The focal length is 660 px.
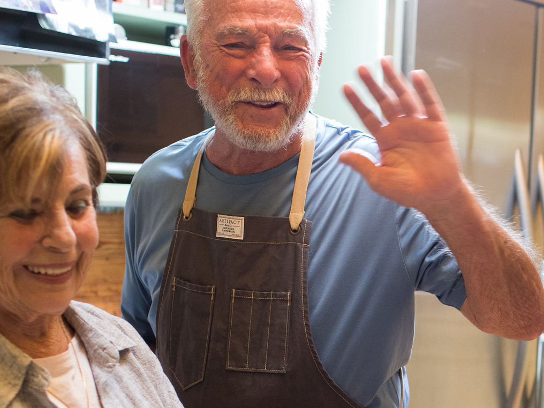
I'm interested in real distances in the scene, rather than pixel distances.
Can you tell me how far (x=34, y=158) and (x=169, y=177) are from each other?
0.69 meters

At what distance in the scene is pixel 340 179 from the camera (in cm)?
132

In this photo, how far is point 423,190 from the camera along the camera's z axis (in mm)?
1006

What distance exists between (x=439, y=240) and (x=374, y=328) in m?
0.21

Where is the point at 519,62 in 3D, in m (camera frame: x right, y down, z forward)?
(0.85, -0.48, 2.29)

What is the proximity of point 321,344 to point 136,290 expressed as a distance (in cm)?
49

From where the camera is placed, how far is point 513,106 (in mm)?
2296

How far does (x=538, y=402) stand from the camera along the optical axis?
2372 millimetres

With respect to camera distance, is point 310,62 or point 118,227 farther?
point 118,227

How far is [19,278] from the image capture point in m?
0.79

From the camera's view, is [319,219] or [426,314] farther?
[426,314]

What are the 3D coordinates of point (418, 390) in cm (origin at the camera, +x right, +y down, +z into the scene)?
(49, 62, 224)

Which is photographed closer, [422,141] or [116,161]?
[422,141]

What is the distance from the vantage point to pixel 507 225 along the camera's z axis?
3.73 feet

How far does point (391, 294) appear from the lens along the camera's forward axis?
4.09ft

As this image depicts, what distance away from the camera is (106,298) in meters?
2.24

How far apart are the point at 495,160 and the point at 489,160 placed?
0.03 m

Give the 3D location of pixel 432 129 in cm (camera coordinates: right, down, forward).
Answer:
(24, -11, 100)

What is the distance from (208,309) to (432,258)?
436mm

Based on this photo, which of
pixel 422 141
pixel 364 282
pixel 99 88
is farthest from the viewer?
pixel 99 88

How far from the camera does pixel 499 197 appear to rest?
230 centimetres

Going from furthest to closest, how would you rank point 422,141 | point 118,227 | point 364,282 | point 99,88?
point 118,227 > point 99,88 > point 364,282 > point 422,141

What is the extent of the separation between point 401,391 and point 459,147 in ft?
3.66
